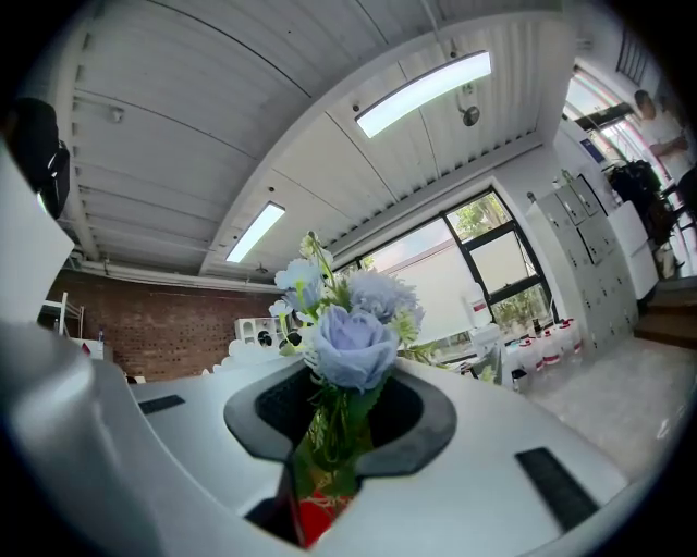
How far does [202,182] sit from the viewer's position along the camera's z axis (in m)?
1.206

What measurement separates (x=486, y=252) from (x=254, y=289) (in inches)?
165.01

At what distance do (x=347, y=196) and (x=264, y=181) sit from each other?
41.27 inches

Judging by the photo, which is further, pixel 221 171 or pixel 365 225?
pixel 365 225

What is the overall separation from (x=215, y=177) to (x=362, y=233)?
7.209 ft

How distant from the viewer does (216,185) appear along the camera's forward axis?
1.314m

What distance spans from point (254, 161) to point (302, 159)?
0.462 m

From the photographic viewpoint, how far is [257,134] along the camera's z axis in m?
1.037

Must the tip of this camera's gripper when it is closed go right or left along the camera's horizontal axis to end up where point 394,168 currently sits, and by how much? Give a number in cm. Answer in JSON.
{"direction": "right", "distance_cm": 61.2}

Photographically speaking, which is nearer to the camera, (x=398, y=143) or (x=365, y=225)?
(x=398, y=143)

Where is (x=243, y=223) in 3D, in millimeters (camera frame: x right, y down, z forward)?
(-1356, -672, 1946)

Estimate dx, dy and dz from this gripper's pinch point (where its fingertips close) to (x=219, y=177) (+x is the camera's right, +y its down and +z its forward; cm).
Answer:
(-123.6, -100.4, 115.1)

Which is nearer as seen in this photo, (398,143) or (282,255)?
(398,143)

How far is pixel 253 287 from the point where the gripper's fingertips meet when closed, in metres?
3.492

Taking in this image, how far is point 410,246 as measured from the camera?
2.714 meters

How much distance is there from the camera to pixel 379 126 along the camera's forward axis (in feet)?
3.098

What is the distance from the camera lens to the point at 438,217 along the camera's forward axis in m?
2.387

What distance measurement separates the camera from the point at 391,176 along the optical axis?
1.891 m

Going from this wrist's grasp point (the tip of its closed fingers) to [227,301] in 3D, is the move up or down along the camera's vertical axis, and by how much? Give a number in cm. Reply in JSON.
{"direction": "down", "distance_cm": 49.7}

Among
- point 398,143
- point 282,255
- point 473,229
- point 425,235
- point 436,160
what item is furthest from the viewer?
point 282,255

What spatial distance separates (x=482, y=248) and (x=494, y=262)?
0.887 feet

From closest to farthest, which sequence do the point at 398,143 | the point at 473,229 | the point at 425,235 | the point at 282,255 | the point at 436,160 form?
the point at 398,143
the point at 436,160
the point at 473,229
the point at 425,235
the point at 282,255

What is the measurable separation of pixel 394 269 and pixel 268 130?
2590mm

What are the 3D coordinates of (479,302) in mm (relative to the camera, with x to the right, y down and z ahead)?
(1457, 316, 1484)

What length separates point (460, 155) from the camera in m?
1.661

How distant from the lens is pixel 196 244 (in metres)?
1.928

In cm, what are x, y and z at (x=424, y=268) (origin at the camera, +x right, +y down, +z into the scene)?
(128.5, -9.3, 253.2)
